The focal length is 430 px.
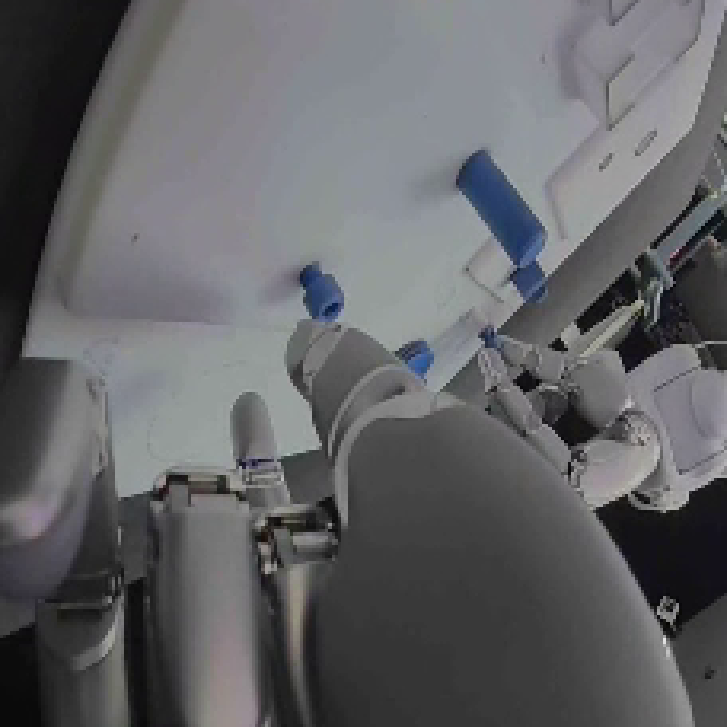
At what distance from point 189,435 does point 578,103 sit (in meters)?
0.23

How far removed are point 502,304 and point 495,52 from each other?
0.23m

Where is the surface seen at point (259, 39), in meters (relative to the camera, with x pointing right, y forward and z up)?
(-0.021, 0.079, 0.054)

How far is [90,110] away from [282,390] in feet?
0.51

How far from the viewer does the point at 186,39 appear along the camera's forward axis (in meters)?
0.07

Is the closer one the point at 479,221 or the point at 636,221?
the point at 479,221

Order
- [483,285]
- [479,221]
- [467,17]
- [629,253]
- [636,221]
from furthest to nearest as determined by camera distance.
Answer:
1. [629,253]
2. [636,221]
3. [483,285]
4. [479,221]
5. [467,17]

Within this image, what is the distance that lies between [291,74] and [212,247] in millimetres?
41

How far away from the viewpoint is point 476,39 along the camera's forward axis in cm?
12.3

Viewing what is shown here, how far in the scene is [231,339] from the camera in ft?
0.55

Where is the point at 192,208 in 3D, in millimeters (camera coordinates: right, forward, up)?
(-41, 98, 31)

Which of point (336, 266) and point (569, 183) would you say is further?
point (569, 183)

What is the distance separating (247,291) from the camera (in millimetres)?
133

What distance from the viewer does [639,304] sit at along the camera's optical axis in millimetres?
1358

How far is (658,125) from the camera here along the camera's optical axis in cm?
25.3

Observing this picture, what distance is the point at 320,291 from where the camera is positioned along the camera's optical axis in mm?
140

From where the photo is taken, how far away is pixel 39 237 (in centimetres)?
9.5

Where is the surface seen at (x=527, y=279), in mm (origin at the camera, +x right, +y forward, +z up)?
(112, 284, 49)

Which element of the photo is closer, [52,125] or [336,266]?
[52,125]

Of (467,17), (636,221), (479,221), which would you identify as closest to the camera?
(467,17)

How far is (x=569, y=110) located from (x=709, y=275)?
1531mm

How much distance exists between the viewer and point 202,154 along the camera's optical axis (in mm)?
90

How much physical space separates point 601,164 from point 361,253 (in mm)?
188
